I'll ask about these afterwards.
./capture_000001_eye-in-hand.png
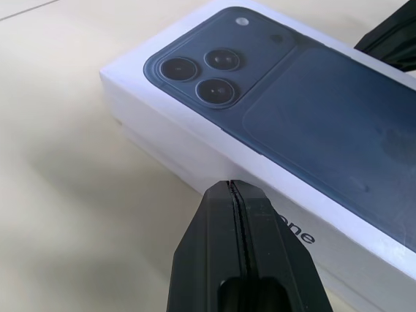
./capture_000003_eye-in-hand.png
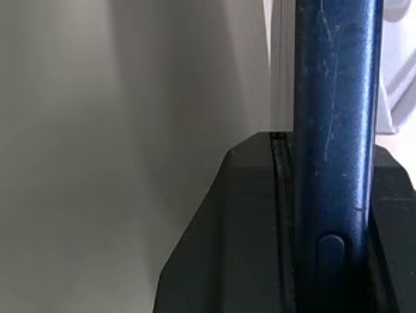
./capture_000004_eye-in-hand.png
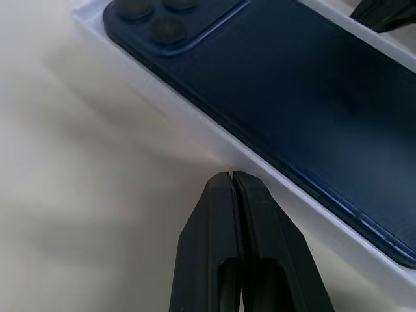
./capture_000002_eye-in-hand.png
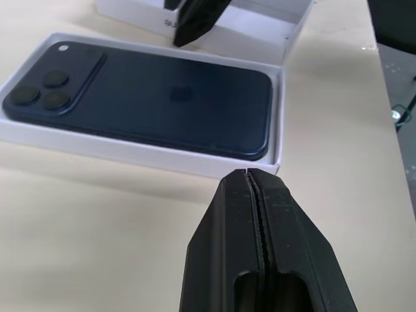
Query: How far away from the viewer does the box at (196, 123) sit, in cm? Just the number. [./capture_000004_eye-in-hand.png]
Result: 9.5
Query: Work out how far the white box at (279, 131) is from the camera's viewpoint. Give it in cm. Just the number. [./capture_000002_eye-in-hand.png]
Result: 18.5
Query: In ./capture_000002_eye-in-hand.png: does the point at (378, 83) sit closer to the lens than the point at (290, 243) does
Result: no
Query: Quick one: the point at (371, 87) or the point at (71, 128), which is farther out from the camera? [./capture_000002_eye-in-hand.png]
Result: point at (371, 87)
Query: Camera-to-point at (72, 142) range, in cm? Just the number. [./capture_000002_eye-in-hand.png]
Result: 17.5
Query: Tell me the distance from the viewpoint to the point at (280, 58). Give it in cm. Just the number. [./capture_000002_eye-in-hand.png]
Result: 23.5
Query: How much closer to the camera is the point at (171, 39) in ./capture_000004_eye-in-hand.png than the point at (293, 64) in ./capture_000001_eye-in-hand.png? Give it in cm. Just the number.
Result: 2.6
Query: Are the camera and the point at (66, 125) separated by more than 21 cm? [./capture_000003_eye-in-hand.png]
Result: no
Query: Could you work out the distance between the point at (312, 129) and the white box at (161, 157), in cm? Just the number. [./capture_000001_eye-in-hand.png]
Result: 6.3
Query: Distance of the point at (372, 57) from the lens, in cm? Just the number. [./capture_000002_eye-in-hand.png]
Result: 27.2
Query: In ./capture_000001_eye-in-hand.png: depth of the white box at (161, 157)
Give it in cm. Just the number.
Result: 12.7
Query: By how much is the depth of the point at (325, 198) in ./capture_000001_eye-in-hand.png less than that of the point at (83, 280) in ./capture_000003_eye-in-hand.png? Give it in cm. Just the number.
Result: 2.7
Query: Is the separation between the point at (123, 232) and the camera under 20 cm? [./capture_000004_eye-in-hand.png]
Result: yes
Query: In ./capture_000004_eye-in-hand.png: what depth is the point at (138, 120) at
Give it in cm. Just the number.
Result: 10.9
